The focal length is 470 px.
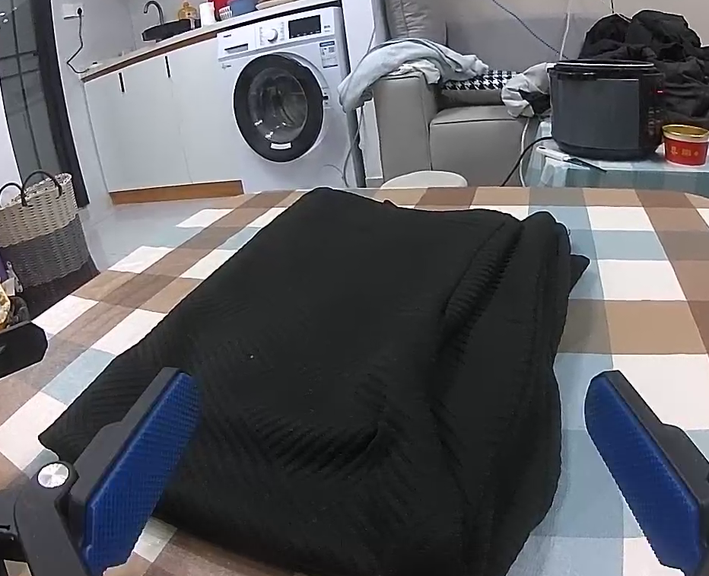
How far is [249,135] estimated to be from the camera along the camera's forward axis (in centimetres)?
242.4

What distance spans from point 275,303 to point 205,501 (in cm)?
18.5

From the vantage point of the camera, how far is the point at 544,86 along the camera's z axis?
66.02 inches

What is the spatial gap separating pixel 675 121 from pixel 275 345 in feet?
4.19

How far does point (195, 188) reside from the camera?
3024mm

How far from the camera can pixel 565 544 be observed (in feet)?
0.57

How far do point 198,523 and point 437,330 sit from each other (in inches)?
6.92

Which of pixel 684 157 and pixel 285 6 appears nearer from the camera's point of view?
pixel 684 157

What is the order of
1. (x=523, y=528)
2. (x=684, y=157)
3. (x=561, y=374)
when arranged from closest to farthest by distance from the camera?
(x=523, y=528) < (x=561, y=374) < (x=684, y=157)

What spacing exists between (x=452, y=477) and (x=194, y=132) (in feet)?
10.04

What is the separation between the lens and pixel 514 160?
181.1cm

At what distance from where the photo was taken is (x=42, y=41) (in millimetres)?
2775

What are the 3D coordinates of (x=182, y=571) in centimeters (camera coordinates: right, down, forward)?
(-8.7, 14.2, 19.0)

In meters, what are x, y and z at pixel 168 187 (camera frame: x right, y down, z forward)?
(-1.353, -0.698, 3.132)

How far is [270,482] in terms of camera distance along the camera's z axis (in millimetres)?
213

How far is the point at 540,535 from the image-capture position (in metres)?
0.18

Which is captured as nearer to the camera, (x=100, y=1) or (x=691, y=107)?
(x=691, y=107)

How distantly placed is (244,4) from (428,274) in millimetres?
2680

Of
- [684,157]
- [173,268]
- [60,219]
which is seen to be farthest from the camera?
[60,219]

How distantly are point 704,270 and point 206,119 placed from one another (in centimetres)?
289.8

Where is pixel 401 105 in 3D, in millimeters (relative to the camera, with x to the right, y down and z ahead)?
(192, -770, 1864)

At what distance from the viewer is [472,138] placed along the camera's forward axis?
1840 mm

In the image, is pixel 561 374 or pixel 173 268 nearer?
pixel 561 374
